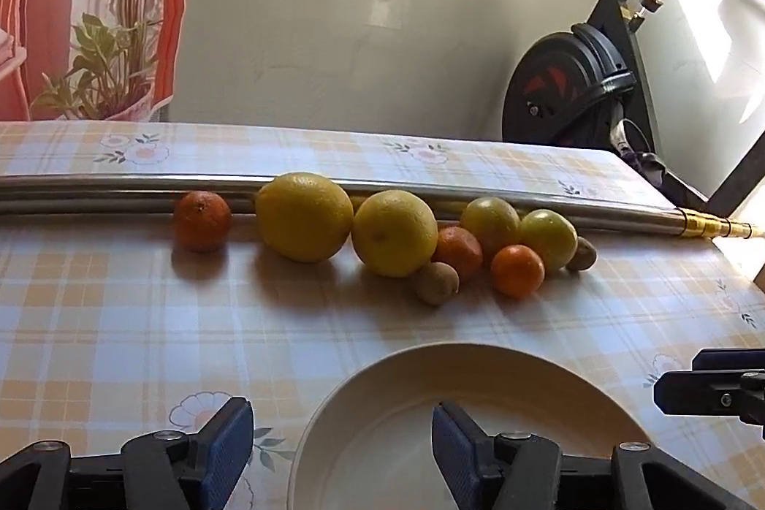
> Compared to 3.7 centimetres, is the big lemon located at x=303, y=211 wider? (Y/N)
Y
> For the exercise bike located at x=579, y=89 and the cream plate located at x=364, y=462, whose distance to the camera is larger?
the exercise bike
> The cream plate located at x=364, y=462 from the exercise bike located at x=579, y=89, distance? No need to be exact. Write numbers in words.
one hundred twenty-four centimetres
